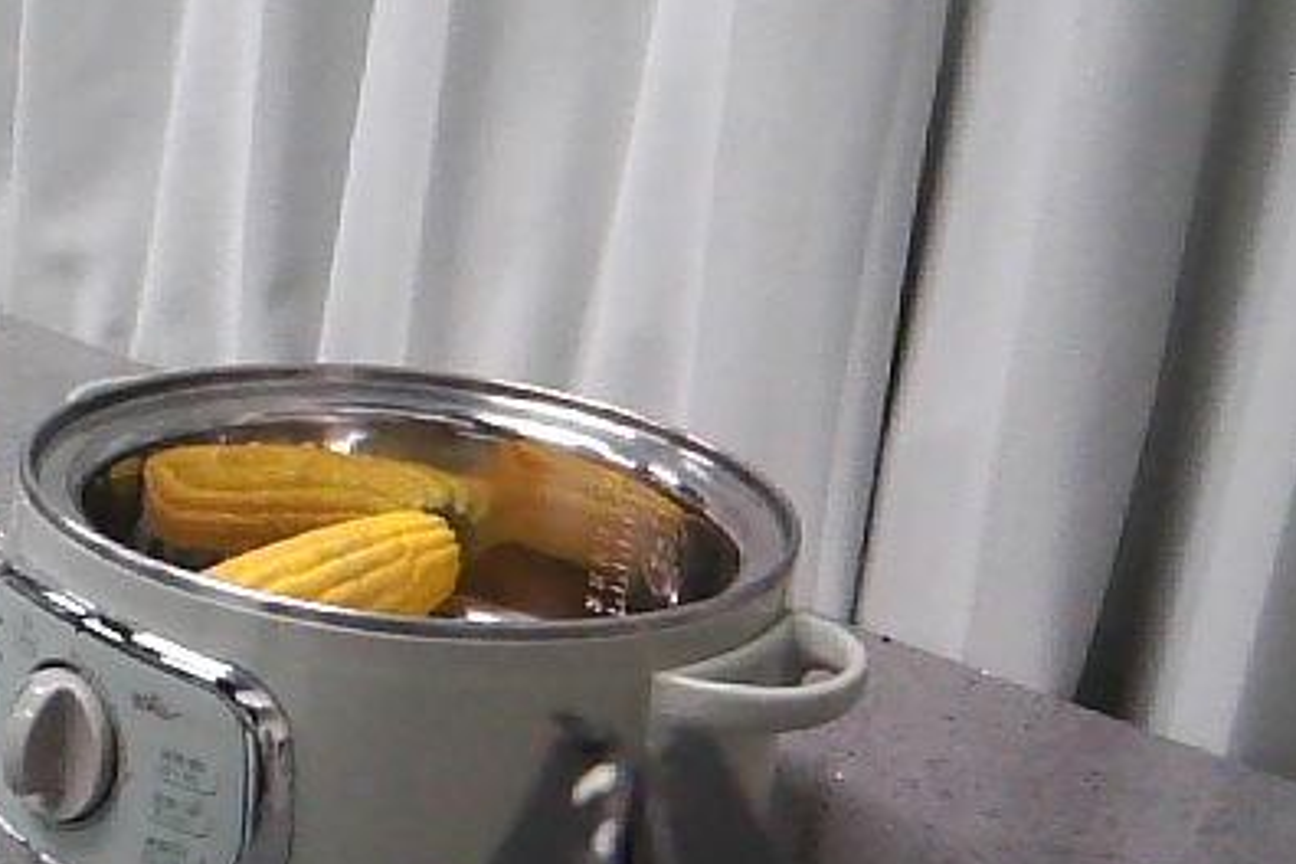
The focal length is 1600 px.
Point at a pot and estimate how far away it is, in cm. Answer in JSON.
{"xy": [247, 790], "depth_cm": 40.0}
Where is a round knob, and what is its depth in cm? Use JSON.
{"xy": [57, 734], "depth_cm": 42.5}
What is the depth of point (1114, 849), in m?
0.624
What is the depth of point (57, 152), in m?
1.132
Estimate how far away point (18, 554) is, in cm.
44.4
